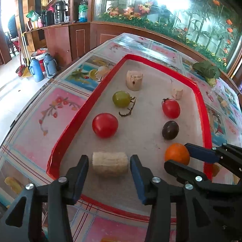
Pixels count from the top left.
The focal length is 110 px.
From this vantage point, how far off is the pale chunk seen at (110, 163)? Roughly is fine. Roughly 11 centimeters from the viewpoint.
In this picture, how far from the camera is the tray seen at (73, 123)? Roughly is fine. 13 centimeters.
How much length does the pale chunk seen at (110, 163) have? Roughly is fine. Probably 4 centimeters.
